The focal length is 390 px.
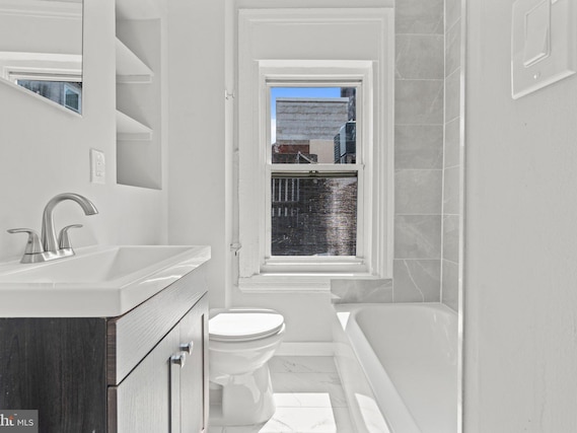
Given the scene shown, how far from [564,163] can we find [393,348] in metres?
2.06

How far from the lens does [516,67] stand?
1.32 feet

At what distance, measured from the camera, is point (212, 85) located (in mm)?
2334

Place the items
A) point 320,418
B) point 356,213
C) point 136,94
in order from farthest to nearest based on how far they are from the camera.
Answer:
point 356,213 → point 136,94 → point 320,418

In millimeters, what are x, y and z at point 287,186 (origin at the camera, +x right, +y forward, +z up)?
(-7, 2705, 211)

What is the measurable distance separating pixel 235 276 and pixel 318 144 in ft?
3.52

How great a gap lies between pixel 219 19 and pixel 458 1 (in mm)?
1403

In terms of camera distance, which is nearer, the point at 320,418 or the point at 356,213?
the point at 320,418

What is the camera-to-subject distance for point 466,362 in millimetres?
514

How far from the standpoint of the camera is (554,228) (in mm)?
354

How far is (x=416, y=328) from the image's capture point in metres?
2.28

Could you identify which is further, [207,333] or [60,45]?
[207,333]

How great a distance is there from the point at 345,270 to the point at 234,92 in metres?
1.40

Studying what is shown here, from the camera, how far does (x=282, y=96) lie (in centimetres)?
270

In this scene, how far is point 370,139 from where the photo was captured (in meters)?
2.53

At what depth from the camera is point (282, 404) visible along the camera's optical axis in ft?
6.57

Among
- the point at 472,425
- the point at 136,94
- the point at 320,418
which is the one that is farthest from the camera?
the point at 136,94

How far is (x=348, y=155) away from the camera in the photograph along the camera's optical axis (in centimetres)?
271

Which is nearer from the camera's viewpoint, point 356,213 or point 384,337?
point 384,337

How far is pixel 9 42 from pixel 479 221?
126 cm

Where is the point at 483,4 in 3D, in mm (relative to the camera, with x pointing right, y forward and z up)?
(238, 473, 259)

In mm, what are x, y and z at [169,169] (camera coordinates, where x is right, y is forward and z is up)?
(-718, 2364, 283)

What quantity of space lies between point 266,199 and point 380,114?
94cm
